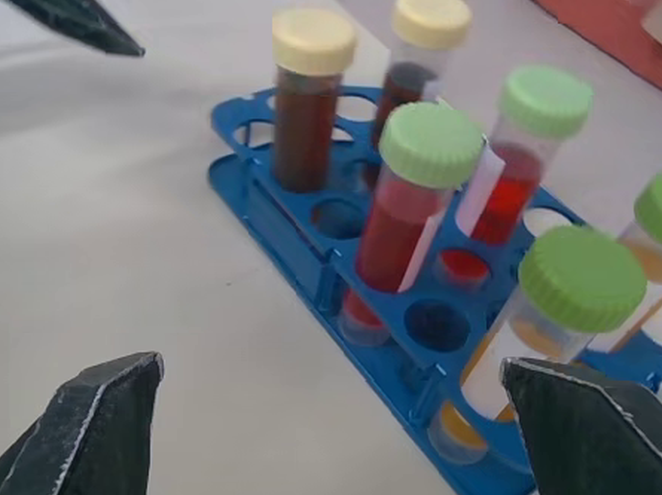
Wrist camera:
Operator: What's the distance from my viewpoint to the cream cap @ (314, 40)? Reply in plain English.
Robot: The distance from the camera to the cream cap @ (314, 40) comes out to 22.9 cm.
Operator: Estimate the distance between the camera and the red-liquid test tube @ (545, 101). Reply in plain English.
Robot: The distance between the lens and the red-liquid test tube @ (545, 101) is 22.3 cm.
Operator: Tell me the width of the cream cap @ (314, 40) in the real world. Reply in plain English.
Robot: Measured across, the cream cap @ (314, 40) comes to 3.3 cm.
